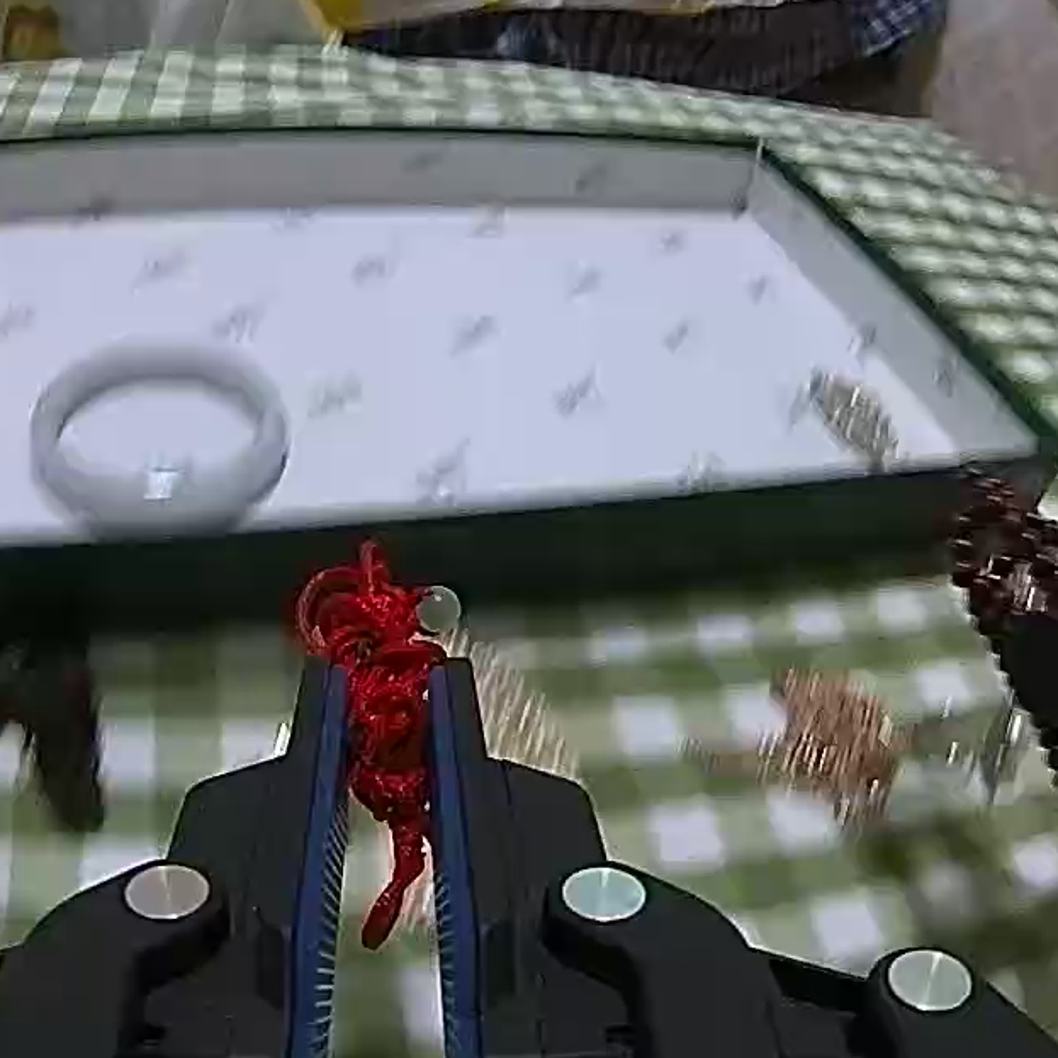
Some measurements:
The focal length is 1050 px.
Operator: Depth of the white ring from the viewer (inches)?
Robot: The camera's distance to the white ring comes out to 10.4in.
